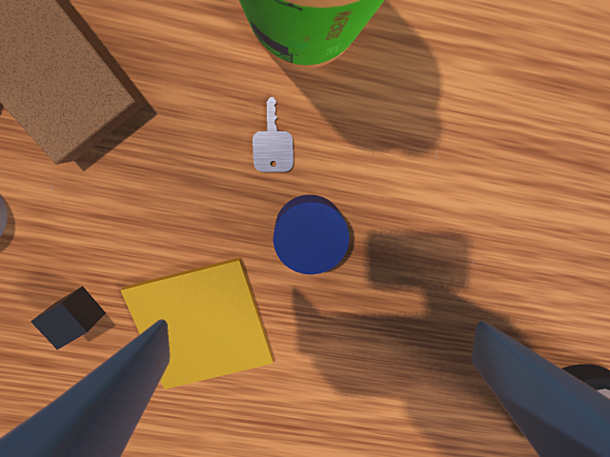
**Question:** How far ahead of your fingertips is the surface at column 470, row 124, counting only the way the gripper faces? Use millimetres. Just the number.
**Answer:** 139

**Question:** Right or left: which way to slide the gripper toward the block at column 69, row 318?
**Answer:** left

**Question:** wrist view, how much up or down to line the jaws with the box at column 60, row 78? Use millimetres.
**Answer:** 96 up

**Question:** Tell me the end-effector-frame translation to the key at column 273, row 145. Use millimetres.
**Answer:** 23 to the left, then 59 up, then 135 forward

**Question:** How far is it, along the gripper's heading, from the fingertips to the tile at column 203, row 321? Use millimetres. Just the number.
**Answer:** 136

**Question:** Determine if the end effector, advanced 60mm along its pointing direction, would still be short of the block at column 69, row 318. Yes or no?
**Answer:** yes

**Question:** How far should I advance the hand so its fingertips are level with the cylinder at column 310, row 234? Use millimetres. Just the number.
**Answer:** 116

**Question:** Relative move from jaws to the surface at column 87, row 17? Use millimetres.
**Answer:** 131 to the left, then 133 up, then 135 forward

